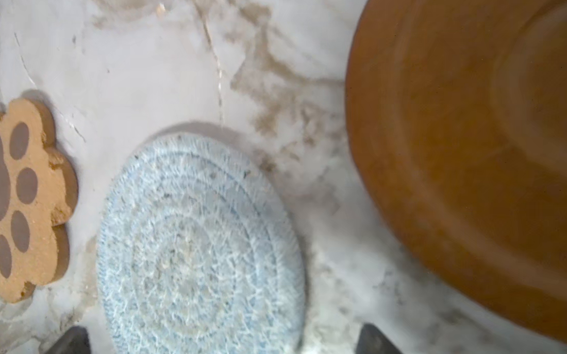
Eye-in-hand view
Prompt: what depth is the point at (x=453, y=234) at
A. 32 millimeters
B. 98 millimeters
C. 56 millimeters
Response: B.

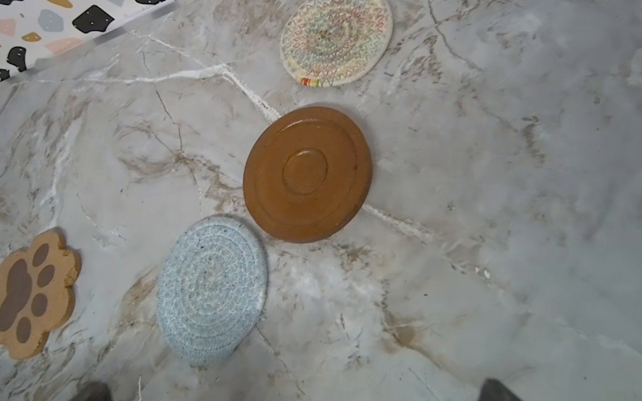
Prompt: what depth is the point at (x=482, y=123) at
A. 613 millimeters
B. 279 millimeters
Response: B.

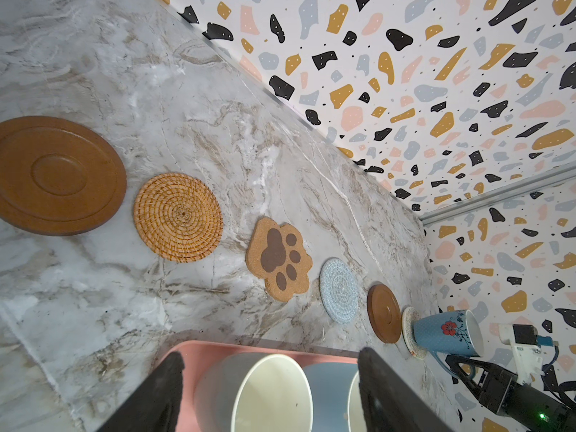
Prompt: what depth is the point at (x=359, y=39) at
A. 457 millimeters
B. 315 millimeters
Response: A.

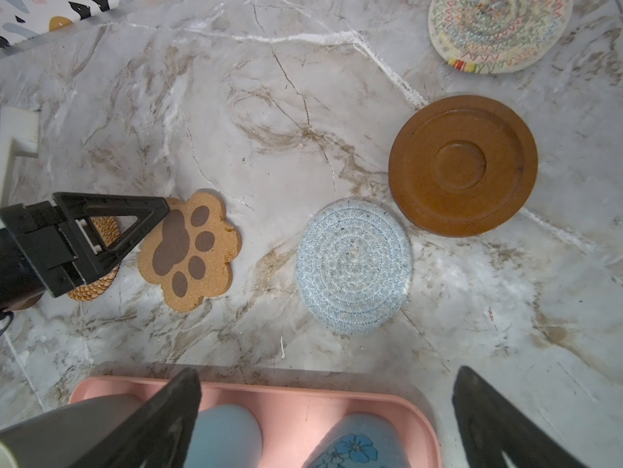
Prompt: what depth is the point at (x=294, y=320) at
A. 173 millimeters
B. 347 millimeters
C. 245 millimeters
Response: C.

